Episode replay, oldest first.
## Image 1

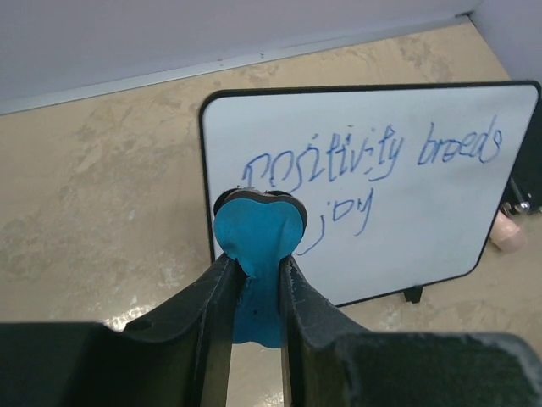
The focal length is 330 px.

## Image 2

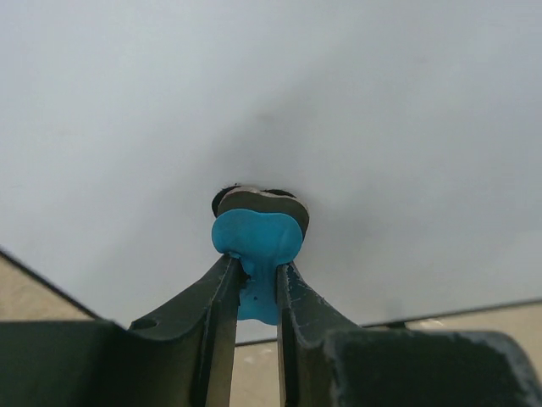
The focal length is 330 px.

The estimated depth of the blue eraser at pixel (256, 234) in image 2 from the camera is 12.7 centimetres.
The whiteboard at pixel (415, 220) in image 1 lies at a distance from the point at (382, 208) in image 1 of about 6.3 centimetres.
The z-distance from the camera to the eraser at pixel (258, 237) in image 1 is 12.9 centimetres.
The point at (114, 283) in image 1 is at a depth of 43.4 centimetres.
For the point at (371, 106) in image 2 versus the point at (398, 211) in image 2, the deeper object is the point at (398, 211) in image 2.
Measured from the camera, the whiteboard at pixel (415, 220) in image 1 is 43.6 centimetres away.
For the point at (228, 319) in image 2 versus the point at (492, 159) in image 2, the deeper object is the point at (492, 159) in image 2.
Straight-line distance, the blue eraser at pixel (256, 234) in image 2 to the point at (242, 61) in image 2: 6.4 centimetres.
